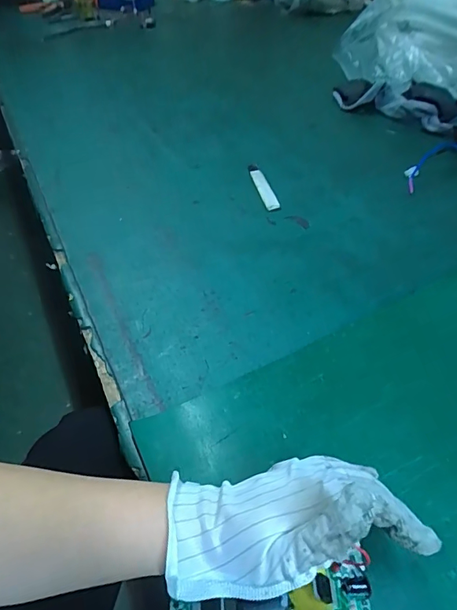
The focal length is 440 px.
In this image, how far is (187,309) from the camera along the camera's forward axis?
51.8 cm

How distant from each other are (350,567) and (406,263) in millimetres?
374

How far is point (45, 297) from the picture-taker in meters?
1.659

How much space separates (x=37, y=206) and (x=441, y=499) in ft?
2.125

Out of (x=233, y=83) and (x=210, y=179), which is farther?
(x=233, y=83)

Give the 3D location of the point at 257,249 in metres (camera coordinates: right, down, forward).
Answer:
(0.039, -0.075, 0.600)

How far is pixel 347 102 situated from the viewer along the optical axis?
0.917 meters

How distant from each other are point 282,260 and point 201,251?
0.356ft

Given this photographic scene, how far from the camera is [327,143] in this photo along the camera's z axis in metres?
0.822

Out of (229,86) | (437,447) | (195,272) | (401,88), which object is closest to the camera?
(437,447)

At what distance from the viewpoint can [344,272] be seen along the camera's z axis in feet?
1.829

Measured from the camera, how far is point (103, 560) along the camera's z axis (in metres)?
0.255

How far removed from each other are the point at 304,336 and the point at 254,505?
0.838 feet

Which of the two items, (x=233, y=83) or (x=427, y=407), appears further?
(x=233, y=83)

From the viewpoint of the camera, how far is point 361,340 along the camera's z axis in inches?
18.75

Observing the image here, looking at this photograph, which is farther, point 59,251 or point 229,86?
point 229,86

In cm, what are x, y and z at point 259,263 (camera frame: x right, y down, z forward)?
(4.1, -5.4, 57.7)

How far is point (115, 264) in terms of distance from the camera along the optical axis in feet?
1.927

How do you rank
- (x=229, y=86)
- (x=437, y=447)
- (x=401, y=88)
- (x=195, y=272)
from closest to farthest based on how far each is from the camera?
(x=437, y=447) → (x=195, y=272) → (x=401, y=88) → (x=229, y=86)

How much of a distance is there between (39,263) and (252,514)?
175.4 centimetres

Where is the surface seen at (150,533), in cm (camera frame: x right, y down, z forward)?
(-4.4, 12.9, 24.9)

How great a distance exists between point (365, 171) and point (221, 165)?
0.242 m

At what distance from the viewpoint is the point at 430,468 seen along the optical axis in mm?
374
